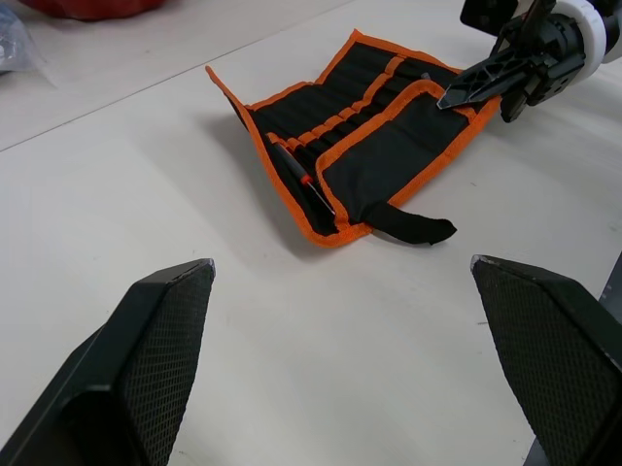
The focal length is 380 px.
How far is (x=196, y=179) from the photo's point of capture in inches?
10.83

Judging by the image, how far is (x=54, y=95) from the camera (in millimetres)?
347

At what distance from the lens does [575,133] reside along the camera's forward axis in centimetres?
32.0

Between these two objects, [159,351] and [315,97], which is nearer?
[159,351]

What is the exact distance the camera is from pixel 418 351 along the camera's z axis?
0.640ft

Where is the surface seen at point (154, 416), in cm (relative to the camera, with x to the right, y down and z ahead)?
(-2.7, 3.2, 6.5)

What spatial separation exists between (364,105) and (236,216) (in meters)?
0.15

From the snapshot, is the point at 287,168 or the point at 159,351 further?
the point at 287,168

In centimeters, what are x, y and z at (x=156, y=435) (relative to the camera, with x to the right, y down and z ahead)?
(-2.7, 3.5, 6.5)

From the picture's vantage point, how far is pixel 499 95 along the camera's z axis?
29.3cm

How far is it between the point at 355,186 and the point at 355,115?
0.08 metres

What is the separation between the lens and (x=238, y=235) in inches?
9.57

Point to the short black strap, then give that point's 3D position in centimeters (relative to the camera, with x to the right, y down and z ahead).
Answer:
(414,226), at (6.7, -0.3, 24.8)

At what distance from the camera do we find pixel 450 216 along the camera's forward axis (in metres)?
0.26

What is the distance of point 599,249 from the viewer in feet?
0.80

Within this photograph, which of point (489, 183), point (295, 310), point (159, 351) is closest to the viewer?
point (159, 351)

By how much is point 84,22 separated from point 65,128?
22.2 centimetres

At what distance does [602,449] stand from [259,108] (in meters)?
0.32
